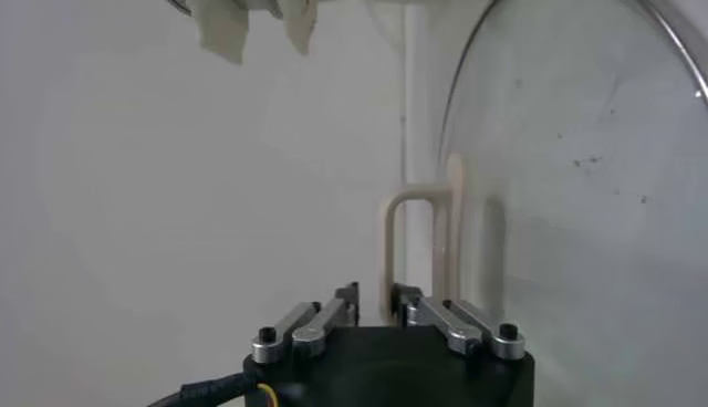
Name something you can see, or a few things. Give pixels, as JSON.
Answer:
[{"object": "glass lid", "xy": [576, 166]}]

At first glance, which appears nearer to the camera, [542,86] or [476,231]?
[542,86]

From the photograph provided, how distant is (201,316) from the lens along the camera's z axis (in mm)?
641

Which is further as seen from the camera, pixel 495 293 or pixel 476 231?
pixel 476 231

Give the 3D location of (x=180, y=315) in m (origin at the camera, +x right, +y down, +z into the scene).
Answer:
(-0.314, 0.193, 0.641)

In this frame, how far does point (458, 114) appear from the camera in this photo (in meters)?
0.286

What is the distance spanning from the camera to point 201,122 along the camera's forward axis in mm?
583

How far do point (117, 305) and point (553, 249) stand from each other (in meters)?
0.716

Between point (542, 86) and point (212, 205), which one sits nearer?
point (542, 86)

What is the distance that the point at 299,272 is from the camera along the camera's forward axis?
0.626m

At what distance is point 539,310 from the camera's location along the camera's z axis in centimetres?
17.2

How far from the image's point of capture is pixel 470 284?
269 millimetres

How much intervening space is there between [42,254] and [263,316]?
1.284 feet

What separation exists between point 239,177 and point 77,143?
267 millimetres

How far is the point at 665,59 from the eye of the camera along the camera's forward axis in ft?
0.332

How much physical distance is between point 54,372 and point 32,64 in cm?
53.3

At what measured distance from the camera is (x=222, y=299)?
636mm

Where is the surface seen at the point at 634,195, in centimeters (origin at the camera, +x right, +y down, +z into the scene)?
(8.7, -0.4, 11.3)
